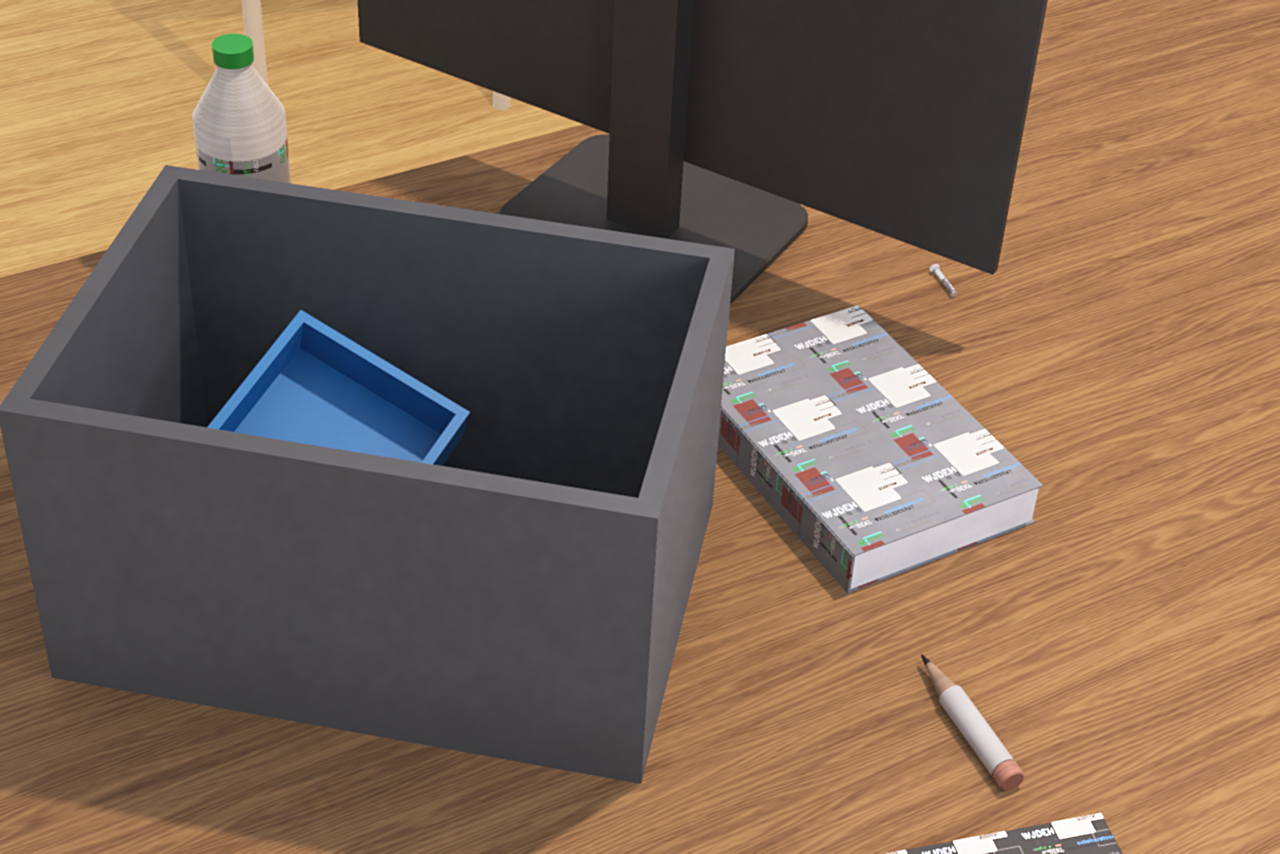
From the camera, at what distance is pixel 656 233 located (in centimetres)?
169.2

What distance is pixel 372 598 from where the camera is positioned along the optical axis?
1.212 metres

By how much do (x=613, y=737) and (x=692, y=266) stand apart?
0.301 metres

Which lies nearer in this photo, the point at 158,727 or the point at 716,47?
the point at 158,727

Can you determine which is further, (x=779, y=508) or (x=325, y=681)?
(x=779, y=508)

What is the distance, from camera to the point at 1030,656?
4.482ft

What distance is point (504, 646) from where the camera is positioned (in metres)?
1.216

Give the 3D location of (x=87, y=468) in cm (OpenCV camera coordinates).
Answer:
(-31.6, 2.4, 119.0)

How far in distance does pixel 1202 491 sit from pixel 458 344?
0.545m

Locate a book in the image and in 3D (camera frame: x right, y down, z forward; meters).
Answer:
(865, 450), at (0.158, 0.017, 1.464)

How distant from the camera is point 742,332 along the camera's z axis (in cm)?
162.0

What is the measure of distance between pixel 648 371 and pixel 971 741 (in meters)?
0.319

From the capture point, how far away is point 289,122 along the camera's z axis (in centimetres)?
327.4

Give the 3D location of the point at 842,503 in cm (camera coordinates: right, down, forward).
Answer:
(13.8, 5.2, 142.0)

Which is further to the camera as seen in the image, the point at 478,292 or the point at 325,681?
the point at 478,292

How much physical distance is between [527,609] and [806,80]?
552mm

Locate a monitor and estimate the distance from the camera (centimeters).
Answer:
(754,112), 160.5 centimeters

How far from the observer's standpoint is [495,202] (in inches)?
68.63

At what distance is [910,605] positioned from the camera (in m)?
1.398
